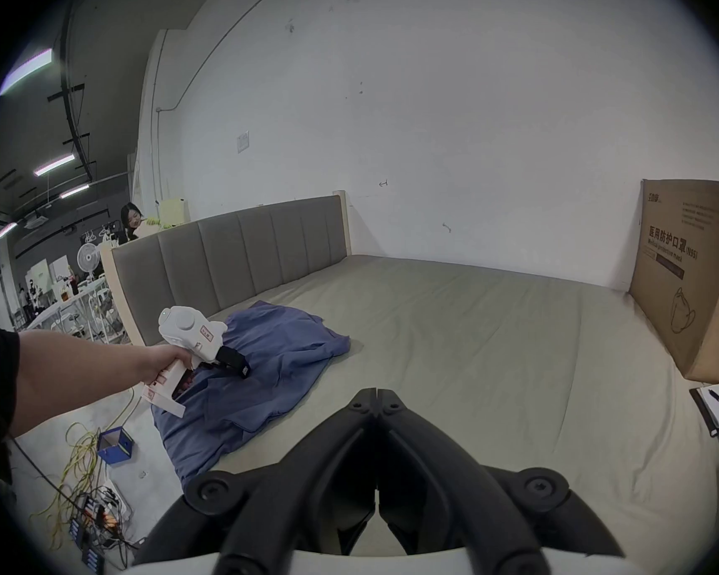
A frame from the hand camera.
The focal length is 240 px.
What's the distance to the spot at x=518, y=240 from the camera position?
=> 86.8 cm
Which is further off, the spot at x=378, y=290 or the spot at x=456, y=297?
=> The spot at x=378, y=290
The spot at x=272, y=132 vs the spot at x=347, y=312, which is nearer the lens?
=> The spot at x=347, y=312
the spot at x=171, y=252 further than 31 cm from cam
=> Yes
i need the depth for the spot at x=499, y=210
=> 87.8 cm
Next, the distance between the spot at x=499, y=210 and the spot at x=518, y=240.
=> 15.8 cm
